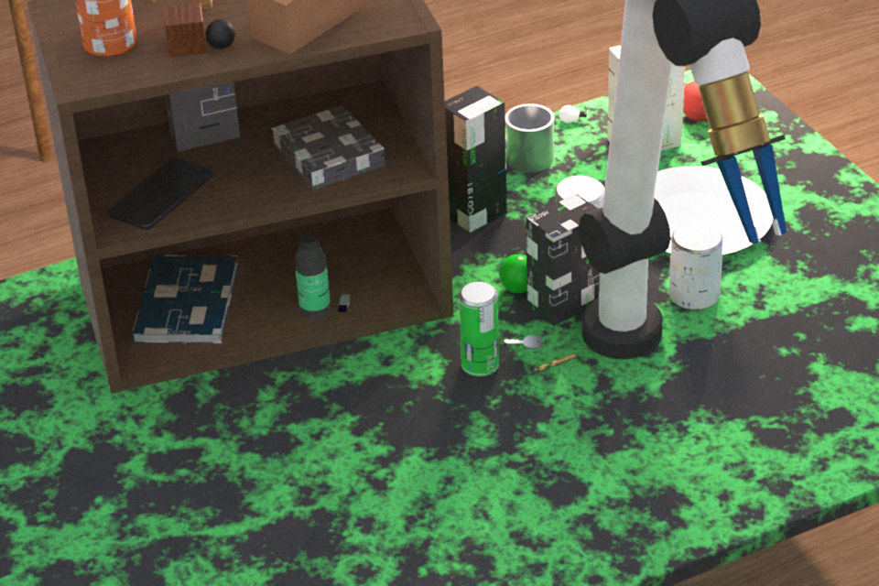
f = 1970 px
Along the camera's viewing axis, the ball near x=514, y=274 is 287 centimetres out.
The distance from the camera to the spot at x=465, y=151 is 294 centimetres.
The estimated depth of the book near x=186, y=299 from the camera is 287 centimetres.
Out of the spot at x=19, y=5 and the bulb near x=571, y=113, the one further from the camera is the spot at x=19, y=5.
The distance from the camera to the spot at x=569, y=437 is 266 centimetres.
